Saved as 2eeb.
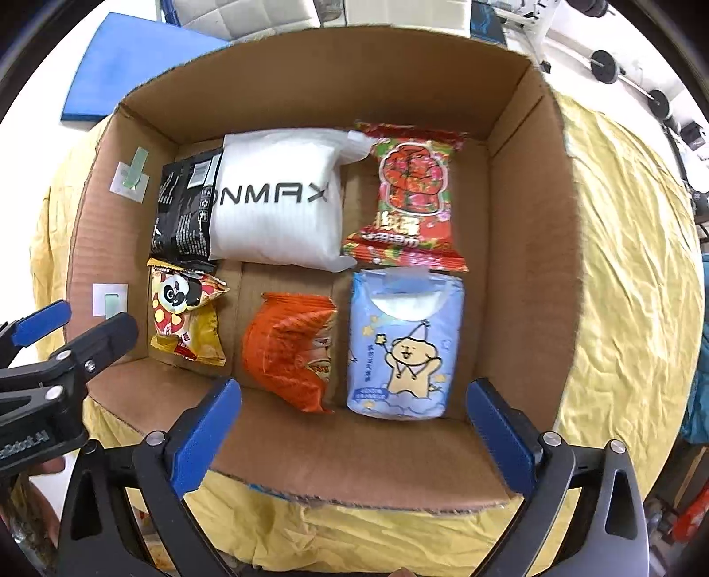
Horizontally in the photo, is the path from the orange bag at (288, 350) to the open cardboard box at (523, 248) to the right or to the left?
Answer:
Right.
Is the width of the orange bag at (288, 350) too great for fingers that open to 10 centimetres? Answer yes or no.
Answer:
No.
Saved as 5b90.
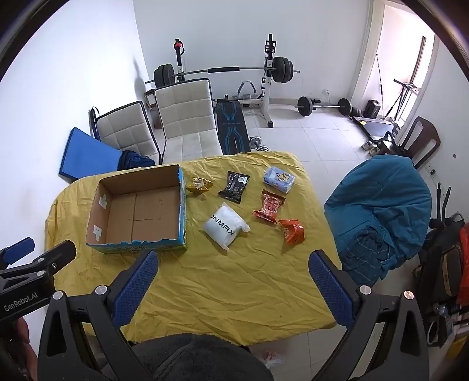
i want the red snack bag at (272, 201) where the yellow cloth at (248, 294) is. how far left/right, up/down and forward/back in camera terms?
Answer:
Left 8.8 centimetres, then down 26.0 centimetres, then back 13.2 centimetres.
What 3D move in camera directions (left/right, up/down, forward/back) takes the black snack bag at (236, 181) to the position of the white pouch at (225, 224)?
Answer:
Left 3.6 centimetres, then down 13.6 centimetres, then back 13.5 centimetres.
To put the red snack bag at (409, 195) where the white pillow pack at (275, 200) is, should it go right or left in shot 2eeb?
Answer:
Left.
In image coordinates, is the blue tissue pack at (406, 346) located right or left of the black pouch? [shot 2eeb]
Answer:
Right.
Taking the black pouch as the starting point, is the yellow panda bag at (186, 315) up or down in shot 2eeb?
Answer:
Down.
